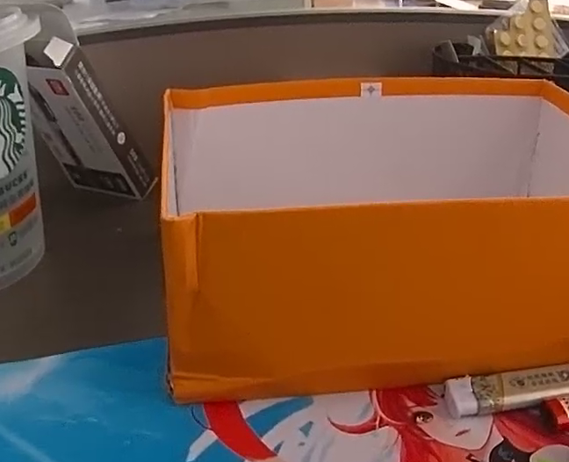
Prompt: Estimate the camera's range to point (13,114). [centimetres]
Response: Along the camera's viewing axis, point (13,114) is 38.1 cm out.

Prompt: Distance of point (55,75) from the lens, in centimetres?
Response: The camera sees point (55,75) at a depth of 42.0 cm.

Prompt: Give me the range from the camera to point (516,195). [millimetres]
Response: The depth of point (516,195) is 511 mm.

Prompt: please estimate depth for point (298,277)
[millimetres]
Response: The camera sees point (298,277) at a depth of 285 mm.

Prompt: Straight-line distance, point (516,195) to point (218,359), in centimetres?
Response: Between point (516,195) and point (218,359), the distance is 31.8 cm.

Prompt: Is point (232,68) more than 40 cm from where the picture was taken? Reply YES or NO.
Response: YES

